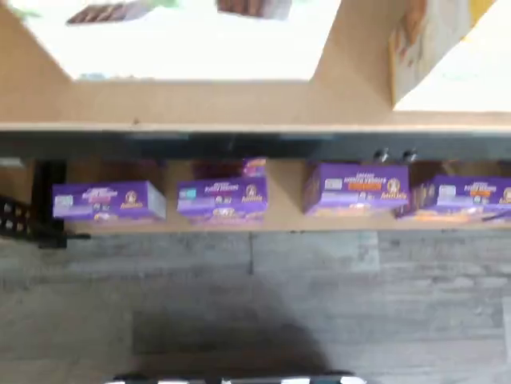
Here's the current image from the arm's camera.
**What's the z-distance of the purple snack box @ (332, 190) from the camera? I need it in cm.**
76 centimeters

